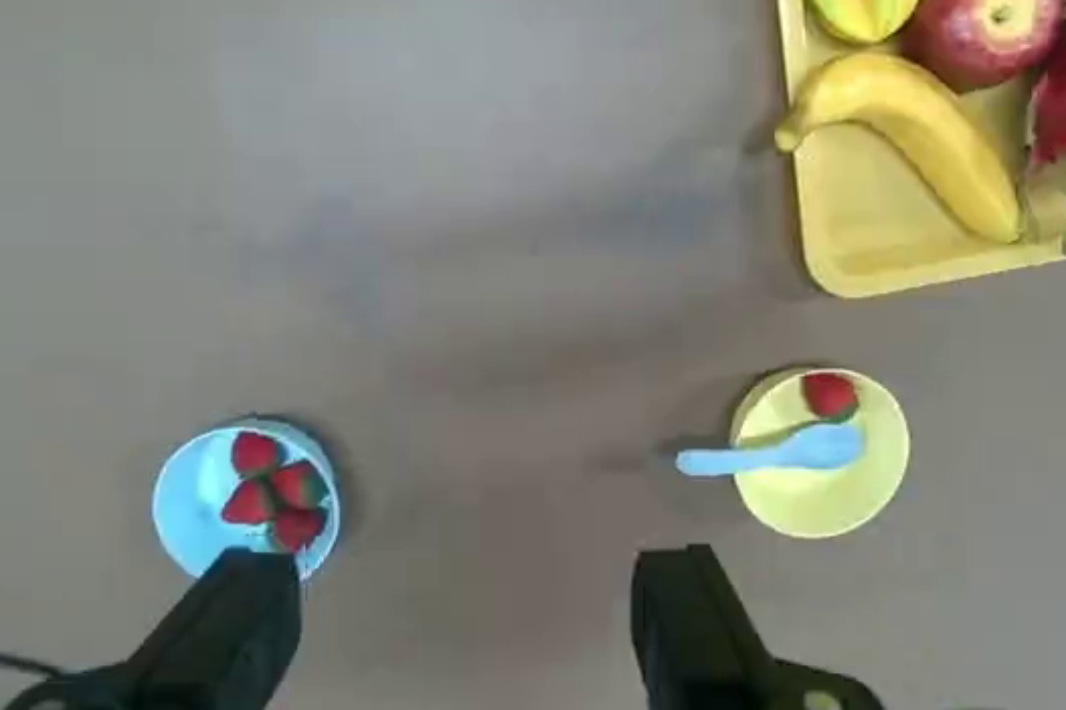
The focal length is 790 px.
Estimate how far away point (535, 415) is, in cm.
55.4
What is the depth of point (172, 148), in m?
0.505
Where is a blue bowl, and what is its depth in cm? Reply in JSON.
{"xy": [199, 480], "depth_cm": 53.9}
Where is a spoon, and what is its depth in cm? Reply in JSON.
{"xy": [820, 446], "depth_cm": 53.6}
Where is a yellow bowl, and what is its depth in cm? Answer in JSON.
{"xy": [802, 502], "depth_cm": 54.5}
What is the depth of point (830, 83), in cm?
45.2
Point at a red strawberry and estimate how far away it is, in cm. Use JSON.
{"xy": [828, 391], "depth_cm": 52.8}
